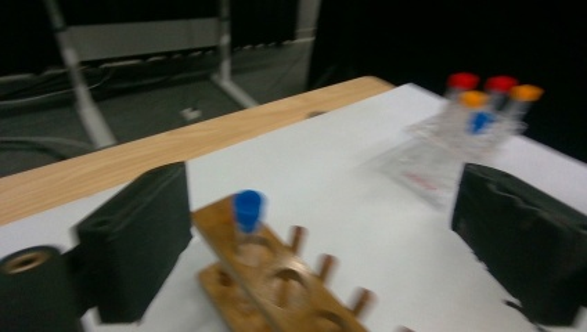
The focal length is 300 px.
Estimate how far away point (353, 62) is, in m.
1.48
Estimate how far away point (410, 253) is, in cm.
29.4
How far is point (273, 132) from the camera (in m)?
0.43
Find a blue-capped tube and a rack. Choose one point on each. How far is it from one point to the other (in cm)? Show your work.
Blue-capped tube: at (248, 208), depth ≈ 15.1 cm
Rack: at (291, 284), depth ≈ 17.4 cm
Difference in the image plane ≈ 5.2 cm
Depth difference = 17.4 - 15.1 = 2.3 cm
Total distance = sqrt(difference in the image plane^2 + depth difference^2) = sqrt(5.2^2 + 2.3^2) = 5.7 cm
